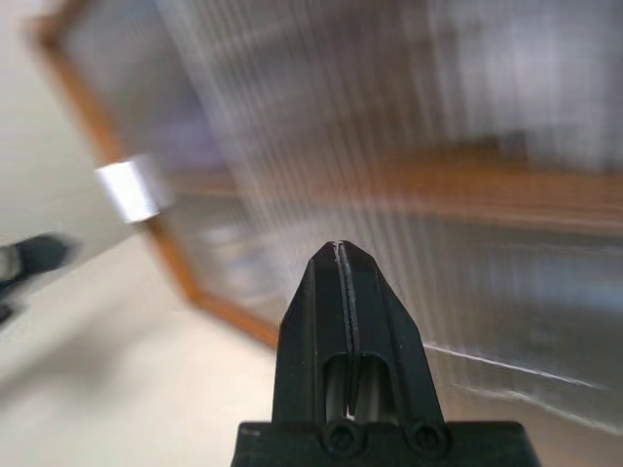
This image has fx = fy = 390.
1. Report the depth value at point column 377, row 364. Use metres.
Its depth is about 0.068 metres.
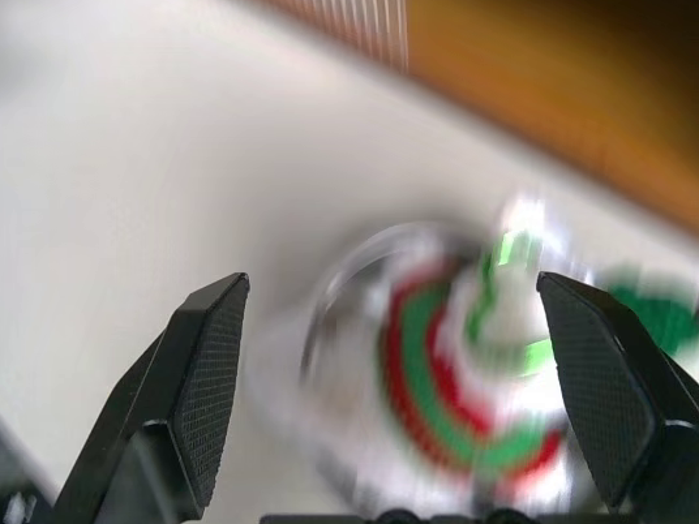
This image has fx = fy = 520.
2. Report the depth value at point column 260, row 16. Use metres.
Its depth is about 0.354 metres.
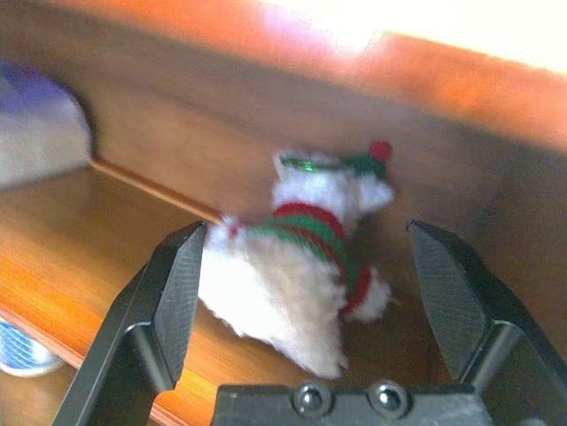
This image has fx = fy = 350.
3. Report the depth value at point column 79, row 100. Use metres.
Its depth is about 0.344 metres.
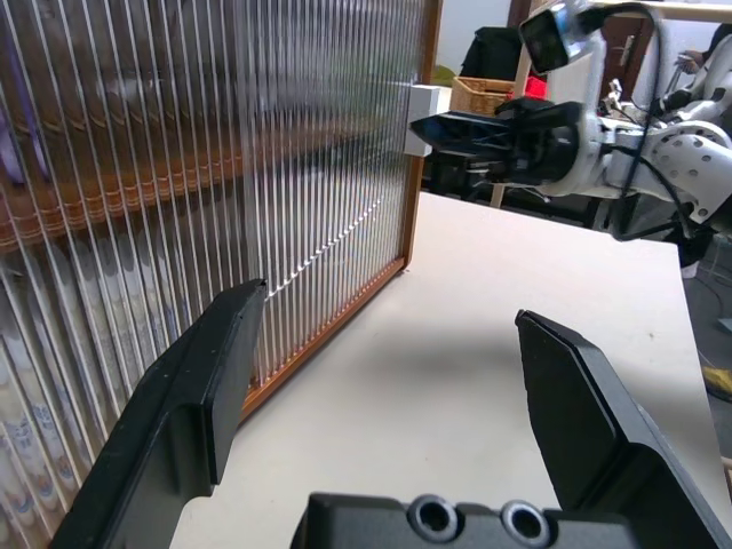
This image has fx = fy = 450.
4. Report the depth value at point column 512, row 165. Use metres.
Its depth is about 0.329 metres.
